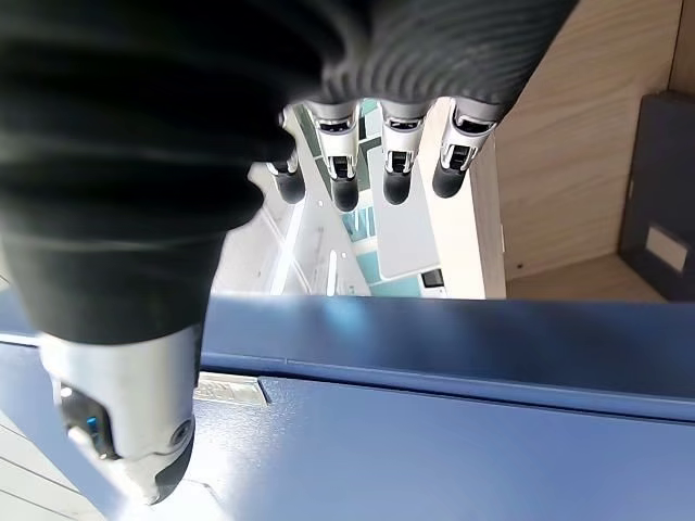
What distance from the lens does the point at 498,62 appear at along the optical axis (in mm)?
74

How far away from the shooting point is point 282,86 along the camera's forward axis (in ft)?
0.195

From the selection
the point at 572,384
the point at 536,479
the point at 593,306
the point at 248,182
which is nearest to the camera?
the point at 248,182

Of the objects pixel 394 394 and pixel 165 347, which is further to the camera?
pixel 394 394

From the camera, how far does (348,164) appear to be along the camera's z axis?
155 millimetres

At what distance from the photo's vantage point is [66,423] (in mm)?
90

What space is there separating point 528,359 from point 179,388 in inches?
4.23

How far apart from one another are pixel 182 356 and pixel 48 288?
0.034 metres

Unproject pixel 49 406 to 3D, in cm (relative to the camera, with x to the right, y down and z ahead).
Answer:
(-14.5, 6.6, 17.3)

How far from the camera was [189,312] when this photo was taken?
83 mm

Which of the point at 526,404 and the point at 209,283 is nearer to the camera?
the point at 209,283

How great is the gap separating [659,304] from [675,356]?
2.0 centimetres

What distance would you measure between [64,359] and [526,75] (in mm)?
130

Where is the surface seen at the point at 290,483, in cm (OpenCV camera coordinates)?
(-1.9, 9.5, 15.8)

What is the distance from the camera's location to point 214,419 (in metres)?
0.174

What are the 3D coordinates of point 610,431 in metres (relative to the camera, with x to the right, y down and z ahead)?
(0.089, 0.049, 0.108)

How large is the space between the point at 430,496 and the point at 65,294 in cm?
14.9

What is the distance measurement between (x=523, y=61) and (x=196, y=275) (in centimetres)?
8.9

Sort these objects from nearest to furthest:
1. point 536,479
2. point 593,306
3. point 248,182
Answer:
1. point 248,182
2. point 593,306
3. point 536,479

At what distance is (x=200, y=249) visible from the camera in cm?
7.4

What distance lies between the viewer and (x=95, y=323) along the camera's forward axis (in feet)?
0.240

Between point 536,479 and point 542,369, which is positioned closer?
point 542,369

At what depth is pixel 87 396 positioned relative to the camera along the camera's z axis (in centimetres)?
8.4
